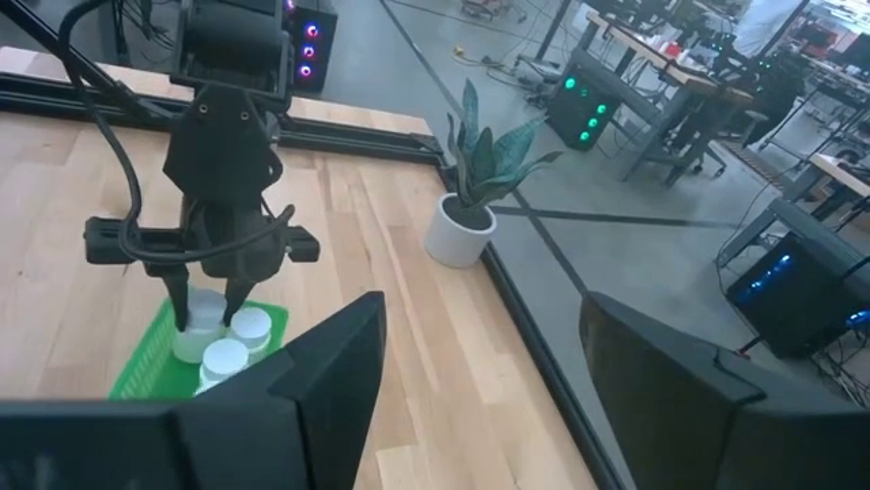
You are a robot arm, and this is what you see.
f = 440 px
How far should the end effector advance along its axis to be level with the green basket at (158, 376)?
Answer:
The green basket at (158, 376): 24.9 centimetres.
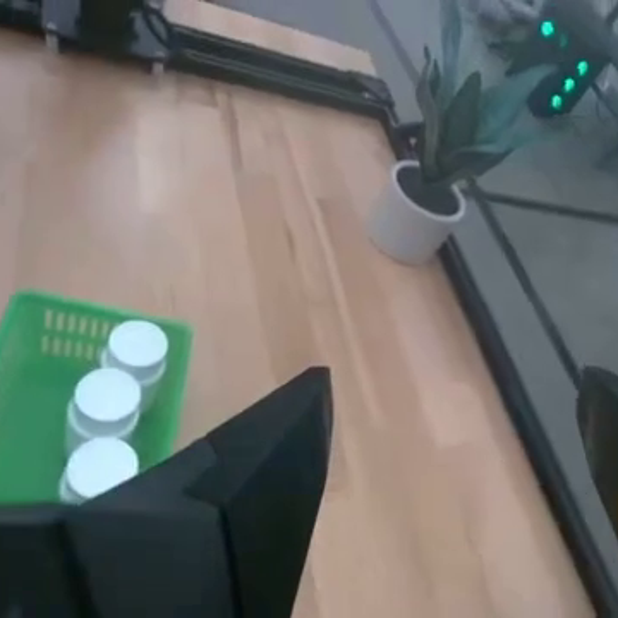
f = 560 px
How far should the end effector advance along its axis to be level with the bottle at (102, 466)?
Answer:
The bottle at (102, 466): 16.0 centimetres.
